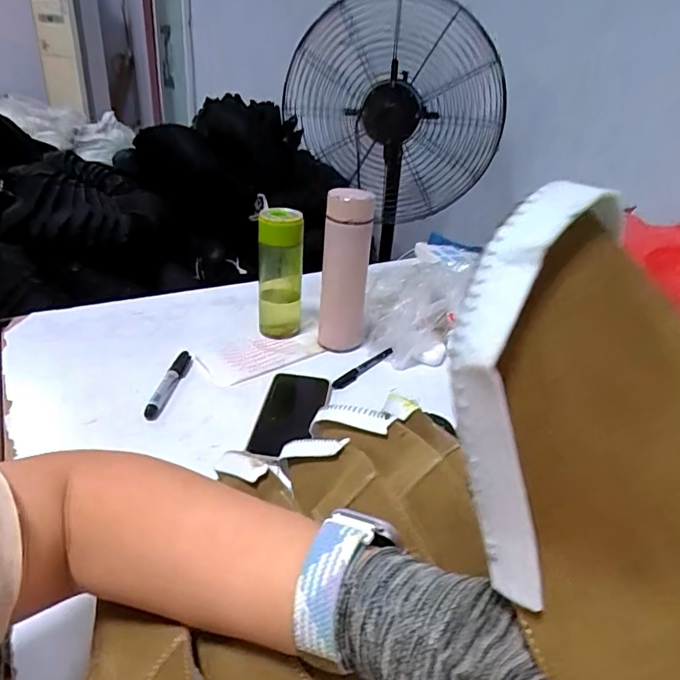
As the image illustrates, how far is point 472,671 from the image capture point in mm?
176

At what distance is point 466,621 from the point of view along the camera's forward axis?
18.8cm

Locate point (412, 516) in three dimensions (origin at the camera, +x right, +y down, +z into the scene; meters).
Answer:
(0.046, 0.111, 0.323)

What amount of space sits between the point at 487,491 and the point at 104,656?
25.7 centimetres

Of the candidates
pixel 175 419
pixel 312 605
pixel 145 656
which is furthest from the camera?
pixel 175 419

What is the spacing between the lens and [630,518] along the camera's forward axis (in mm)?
157

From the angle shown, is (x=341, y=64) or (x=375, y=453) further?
(x=341, y=64)

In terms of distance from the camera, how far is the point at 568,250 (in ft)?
0.544

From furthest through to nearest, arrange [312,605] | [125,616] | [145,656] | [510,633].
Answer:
1. [125,616]
2. [145,656]
3. [312,605]
4. [510,633]

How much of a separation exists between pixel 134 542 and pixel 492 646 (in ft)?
0.593

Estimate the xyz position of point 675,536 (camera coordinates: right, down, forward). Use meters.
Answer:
(0.101, 0.059, 0.154)

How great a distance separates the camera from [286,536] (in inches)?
10.07

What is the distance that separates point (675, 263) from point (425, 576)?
0.672 m

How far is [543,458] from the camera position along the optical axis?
0.160m

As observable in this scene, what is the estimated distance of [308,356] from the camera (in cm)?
76.0

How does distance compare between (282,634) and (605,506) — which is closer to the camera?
(605,506)

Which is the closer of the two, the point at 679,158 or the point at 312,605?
the point at 312,605

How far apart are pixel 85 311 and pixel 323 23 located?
1.089 m

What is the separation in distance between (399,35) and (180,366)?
1.300 m

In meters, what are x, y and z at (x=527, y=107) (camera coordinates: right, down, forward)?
(0.527, -0.653, 1.448)

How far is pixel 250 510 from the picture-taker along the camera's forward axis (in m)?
0.276

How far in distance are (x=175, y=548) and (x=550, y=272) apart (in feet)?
0.700

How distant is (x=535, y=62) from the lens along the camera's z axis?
1322 millimetres
